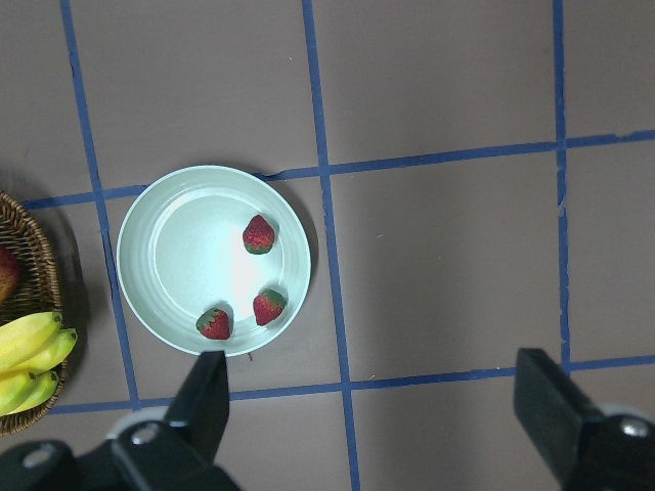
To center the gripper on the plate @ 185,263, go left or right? left
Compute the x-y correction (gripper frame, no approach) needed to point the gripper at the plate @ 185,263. 0.177m to the left, then 0.053m down
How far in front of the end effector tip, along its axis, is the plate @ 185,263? 0.337m
